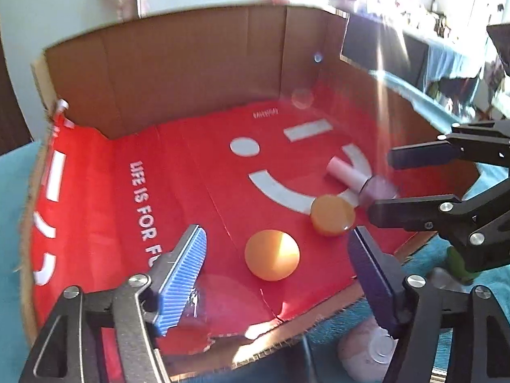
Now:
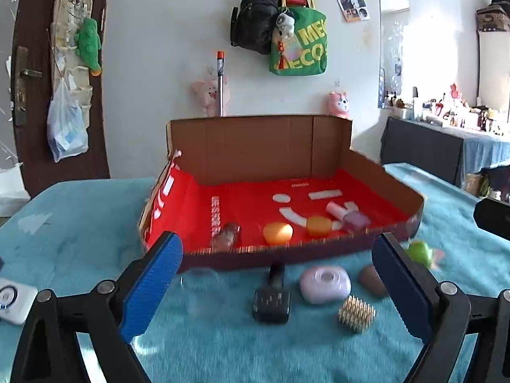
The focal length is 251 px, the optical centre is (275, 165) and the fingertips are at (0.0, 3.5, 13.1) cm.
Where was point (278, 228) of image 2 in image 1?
[272, 246]
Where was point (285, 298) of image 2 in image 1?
out of view
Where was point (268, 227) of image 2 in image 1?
[252, 246]
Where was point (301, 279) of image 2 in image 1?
[339, 350]
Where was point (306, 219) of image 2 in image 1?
[307, 203]
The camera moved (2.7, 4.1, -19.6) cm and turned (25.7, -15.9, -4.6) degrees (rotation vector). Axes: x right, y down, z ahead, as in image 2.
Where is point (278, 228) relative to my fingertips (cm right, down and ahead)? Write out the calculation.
Match in image 1: (272, 246)
Lens distortion: small
Without the rotation = (272, 246) rotated by (-25.7, 15.9, 4.6) degrees = (340, 414)
Parallax in y = 414 - 228 = 186 px
Pixels from centre = 414 - 165 = 249 px
Depth = (focal length * move down - pixels from centre * move ahead) / parallax = (251 * 4.1 - 249 * (-19.6)) / 186 = (1029.1 - (-4880.4)) / 186 = 5909.5 / 186 = 31.8 cm
Right of the camera = (x - centre x) * depth / focal length = (278 - 275) * 31.8 / 251 = 0.4 cm
Down from the camera = (y - centre y) * depth / focal length = (228 - 165) * 31.8 / 251 = 8.0 cm
From the fingertips = (right, down, depth) - fingertips = (0.4, 8.0, 31.8) - (0.0, 3.5, 13.1) = (0.4, 4.5, 18.7) cm
Would the fingertips close on that exact spot? no
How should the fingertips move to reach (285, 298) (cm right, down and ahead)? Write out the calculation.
Match in image 1: out of view, so can't triangulate
Depth by eye ~ 20.9 cm
Right of the camera ~ 1.0 cm
Down from the camera ~ 12.3 cm
From the fingertips = (right, down, depth) - fingertips = (1.0, 12.3, 20.9) - (0.0, 3.5, 13.1) = (1.0, 8.8, 7.8) cm
Would the fingertips close on that exact spot? no
